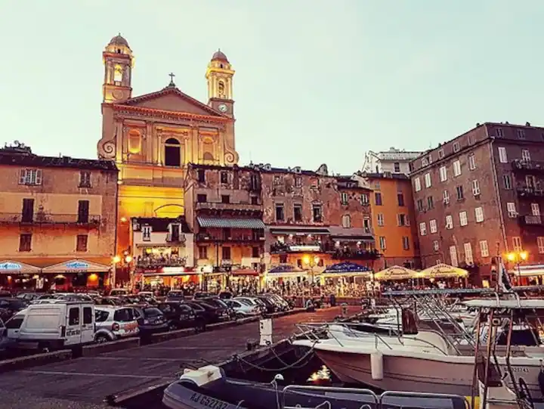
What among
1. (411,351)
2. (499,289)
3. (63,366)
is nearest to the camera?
(499,289)

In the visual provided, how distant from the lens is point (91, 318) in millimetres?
16734

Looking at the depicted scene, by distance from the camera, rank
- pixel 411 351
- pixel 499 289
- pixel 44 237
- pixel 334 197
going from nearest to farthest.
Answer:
pixel 499 289 < pixel 411 351 < pixel 44 237 < pixel 334 197

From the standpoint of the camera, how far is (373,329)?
17219 millimetres

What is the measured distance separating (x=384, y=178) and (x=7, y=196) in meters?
45.1

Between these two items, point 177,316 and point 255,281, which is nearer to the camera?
point 177,316

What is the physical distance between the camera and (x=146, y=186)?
57969 millimetres

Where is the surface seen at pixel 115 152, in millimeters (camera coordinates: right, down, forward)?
(-20890, -6980, 58844)

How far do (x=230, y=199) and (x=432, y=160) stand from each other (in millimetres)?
26127

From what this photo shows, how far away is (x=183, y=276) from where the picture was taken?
155ft

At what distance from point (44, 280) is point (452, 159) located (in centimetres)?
4580

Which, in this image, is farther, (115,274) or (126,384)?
(115,274)

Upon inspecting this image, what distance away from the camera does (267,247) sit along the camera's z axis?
169ft

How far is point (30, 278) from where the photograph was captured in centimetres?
4234

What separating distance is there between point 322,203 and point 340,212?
2.77m

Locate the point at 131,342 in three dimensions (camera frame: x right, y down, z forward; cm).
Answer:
(-550, 537, 1716)

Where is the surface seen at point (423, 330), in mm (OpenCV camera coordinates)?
(4333, 3609, 12570)

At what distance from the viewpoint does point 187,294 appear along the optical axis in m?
41.8

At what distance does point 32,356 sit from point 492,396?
13.0 meters

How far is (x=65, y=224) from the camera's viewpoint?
149 feet

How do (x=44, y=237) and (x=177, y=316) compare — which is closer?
(x=177, y=316)

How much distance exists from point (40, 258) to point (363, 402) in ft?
148

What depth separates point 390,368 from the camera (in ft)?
38.4
